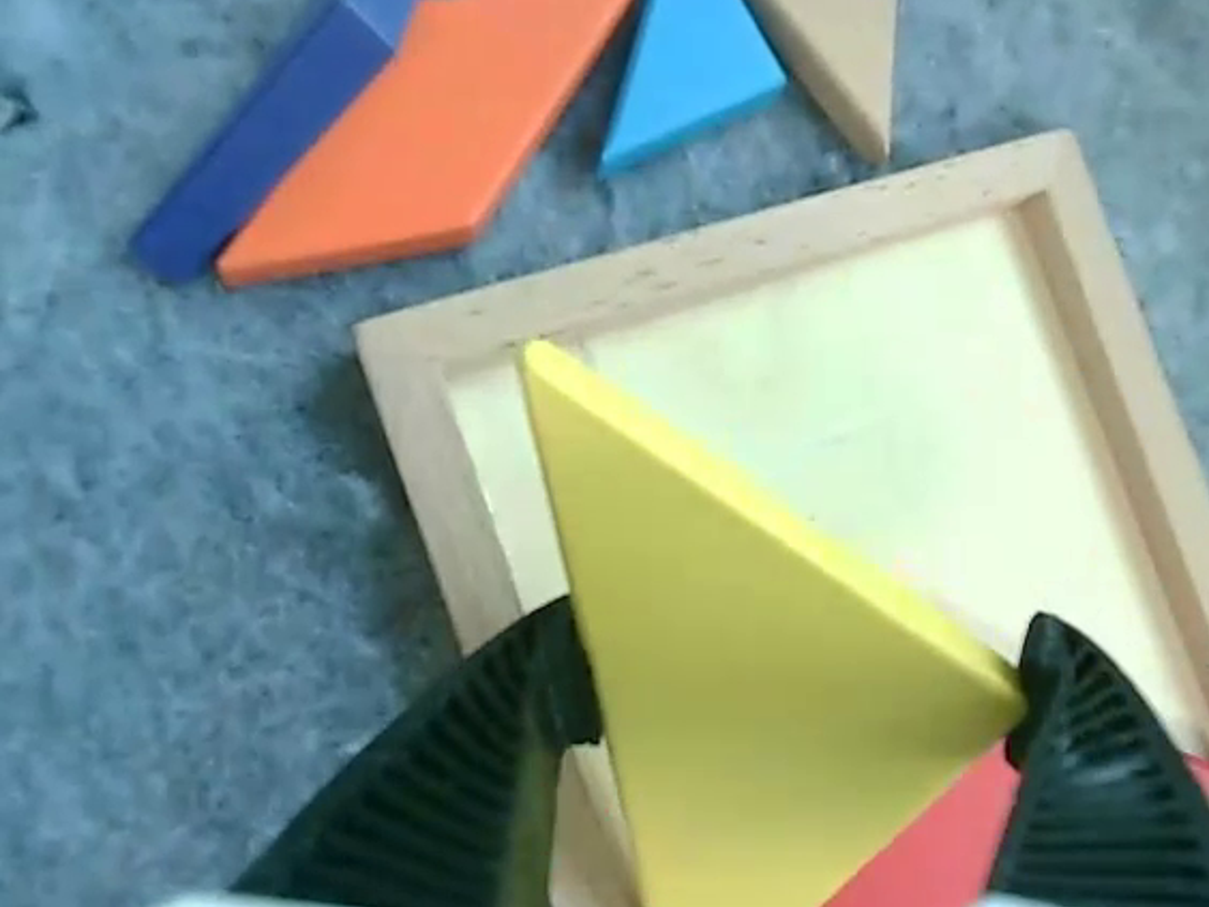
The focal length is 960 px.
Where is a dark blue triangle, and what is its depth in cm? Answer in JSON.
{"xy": [277, 110], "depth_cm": 11.9}
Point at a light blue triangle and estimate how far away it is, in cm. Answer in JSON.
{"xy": [687, 58], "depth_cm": 15.1}
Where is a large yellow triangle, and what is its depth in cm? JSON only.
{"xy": [729, 672], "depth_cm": 10.6}
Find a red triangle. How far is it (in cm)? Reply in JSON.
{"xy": [922, 886], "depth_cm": 14.1}
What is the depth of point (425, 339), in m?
0.134
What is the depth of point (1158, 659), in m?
0.163
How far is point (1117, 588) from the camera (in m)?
0.163
